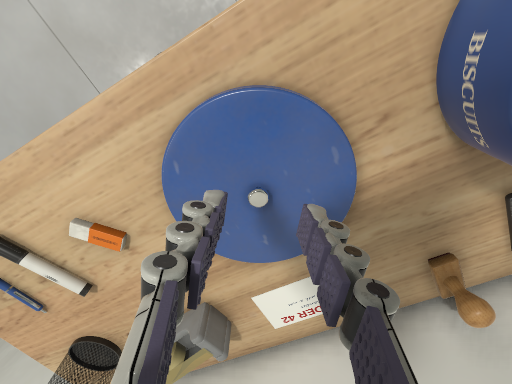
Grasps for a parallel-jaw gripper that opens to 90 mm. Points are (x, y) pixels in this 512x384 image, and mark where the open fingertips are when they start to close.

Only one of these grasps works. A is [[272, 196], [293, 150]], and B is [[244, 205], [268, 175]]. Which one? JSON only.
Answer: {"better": "B", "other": "finger_hits_object"}

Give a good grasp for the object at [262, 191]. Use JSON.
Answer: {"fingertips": [[236, 192], [279, 193]]}

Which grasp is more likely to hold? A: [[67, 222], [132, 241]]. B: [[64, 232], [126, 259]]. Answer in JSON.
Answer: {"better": "A", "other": "slips"}

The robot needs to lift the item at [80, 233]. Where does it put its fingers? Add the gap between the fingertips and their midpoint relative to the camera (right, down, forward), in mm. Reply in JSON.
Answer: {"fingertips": [[98, 246], [102, 218]], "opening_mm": 46, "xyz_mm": [-188, 50, 324]}

